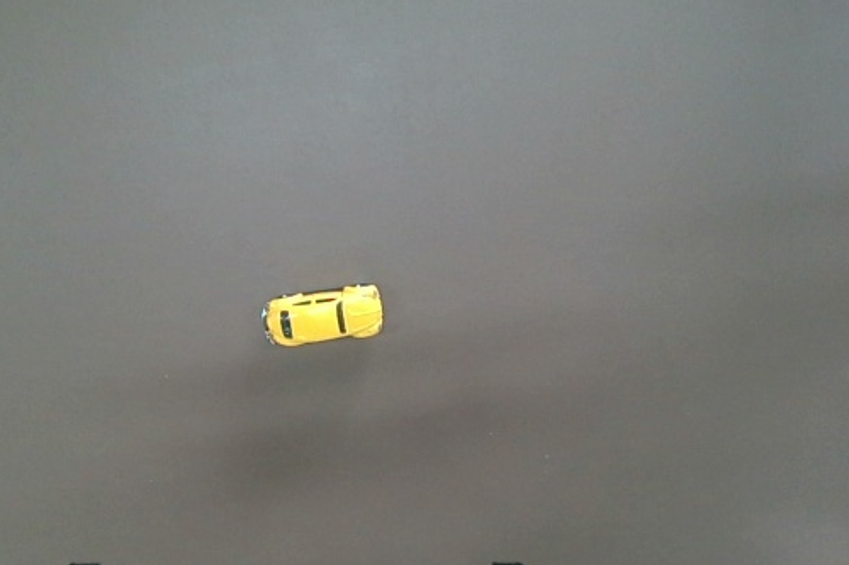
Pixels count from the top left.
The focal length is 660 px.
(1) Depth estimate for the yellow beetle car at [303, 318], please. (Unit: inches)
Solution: ~23.2 inches
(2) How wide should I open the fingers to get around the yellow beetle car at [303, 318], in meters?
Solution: ~0.045 meters
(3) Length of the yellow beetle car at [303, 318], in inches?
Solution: ~4.2 inches
